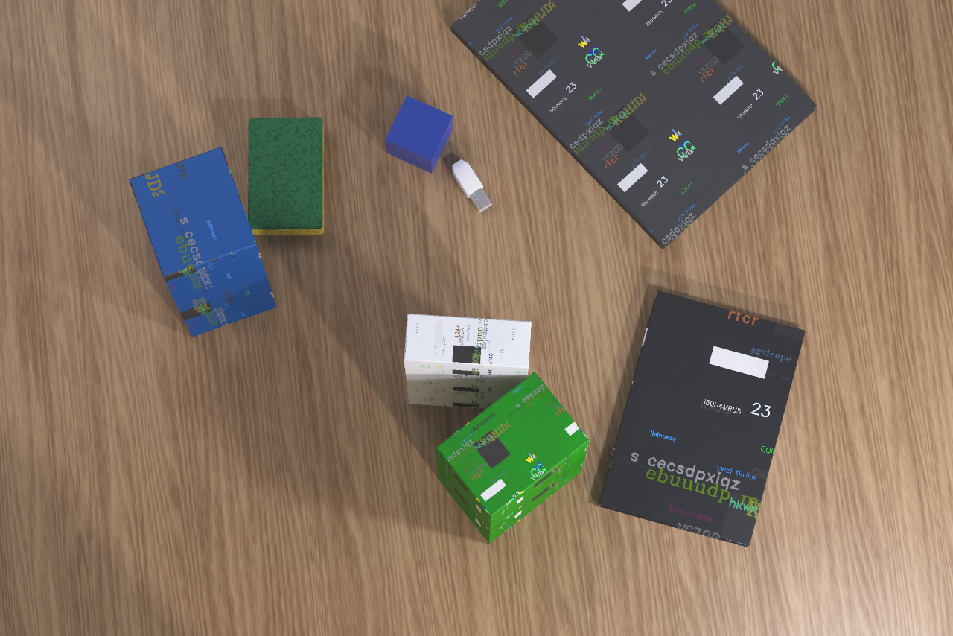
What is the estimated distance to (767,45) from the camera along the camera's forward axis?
2.272 m

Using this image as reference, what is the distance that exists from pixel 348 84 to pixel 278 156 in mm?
89

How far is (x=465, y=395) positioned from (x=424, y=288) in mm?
115

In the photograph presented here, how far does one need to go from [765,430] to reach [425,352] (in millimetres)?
312

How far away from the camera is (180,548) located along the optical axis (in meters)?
2.189

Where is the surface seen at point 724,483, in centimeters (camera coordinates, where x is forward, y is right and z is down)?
(218.7, 19.1, 12.8)

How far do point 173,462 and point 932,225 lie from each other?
2.051ft

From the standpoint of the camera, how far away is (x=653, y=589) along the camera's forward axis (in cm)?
218.4

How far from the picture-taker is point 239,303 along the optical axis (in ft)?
7.116

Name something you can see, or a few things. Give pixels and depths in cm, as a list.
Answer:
- box (464, 359): 203.2 cm
- sponge (286, 176): 222.3 cm

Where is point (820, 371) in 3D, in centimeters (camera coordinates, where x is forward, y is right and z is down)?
(221.9, 26.9, 4.2)

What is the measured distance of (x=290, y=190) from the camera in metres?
2.221

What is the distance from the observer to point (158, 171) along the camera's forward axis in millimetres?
2024

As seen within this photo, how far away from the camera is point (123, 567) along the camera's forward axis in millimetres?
2186

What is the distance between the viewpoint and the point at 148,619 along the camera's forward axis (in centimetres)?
217.8
